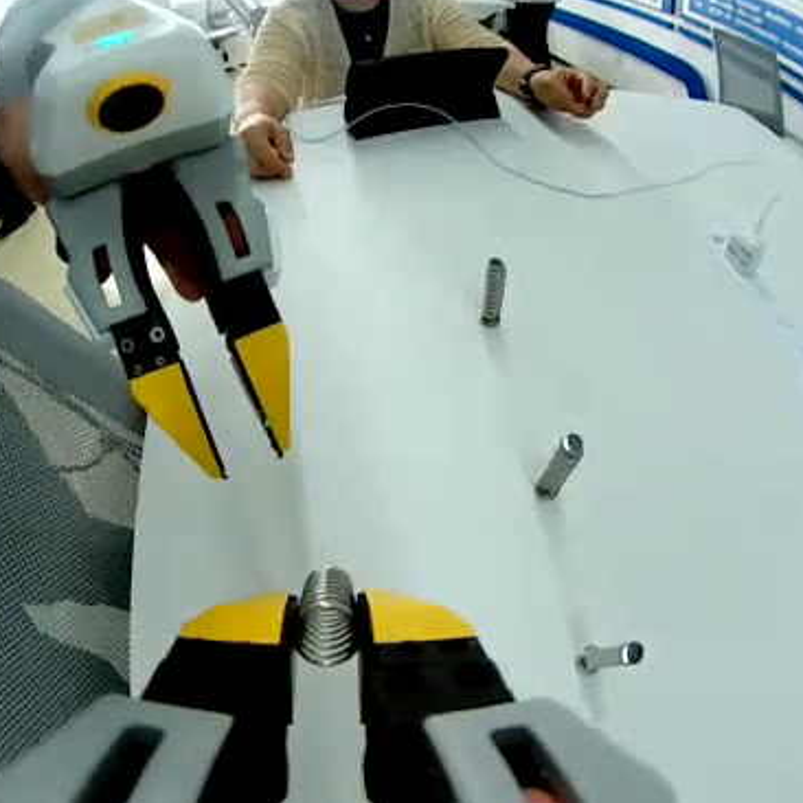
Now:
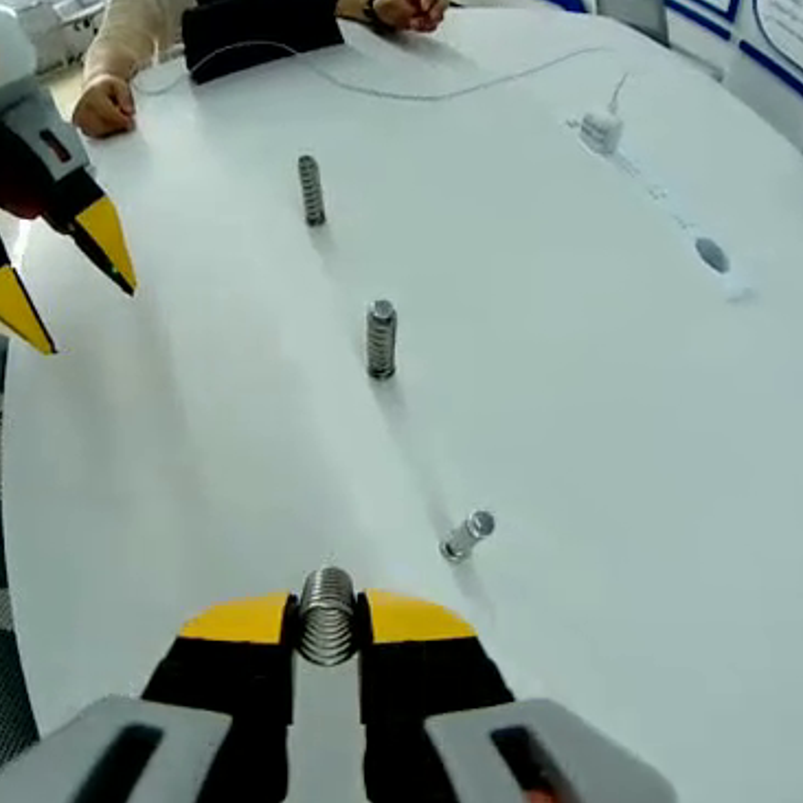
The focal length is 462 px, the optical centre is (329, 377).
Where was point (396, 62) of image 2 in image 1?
[550, 146]
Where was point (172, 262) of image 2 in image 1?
[339, 335]
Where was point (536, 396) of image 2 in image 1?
[672, 526]
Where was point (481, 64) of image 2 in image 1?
[633, 162]
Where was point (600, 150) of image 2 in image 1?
[742, 271]
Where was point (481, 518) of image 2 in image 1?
[633, 648]
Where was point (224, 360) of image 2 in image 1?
[394, 453]
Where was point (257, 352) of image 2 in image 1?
[428, 450]
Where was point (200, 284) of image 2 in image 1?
[370, 366]
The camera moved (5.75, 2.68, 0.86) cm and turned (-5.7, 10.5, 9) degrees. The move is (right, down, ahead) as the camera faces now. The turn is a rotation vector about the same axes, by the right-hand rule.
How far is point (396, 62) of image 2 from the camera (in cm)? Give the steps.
Same point in image 1: (550, 146)
Lens distortion: too large to triangulate
Estimated depth ≈ 49.8 cm
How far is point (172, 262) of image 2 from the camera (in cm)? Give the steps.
Same point in image 1: (339, 335)
Lens distortion: too large to triangulate
Estimated depth ≈ 33.4 cm
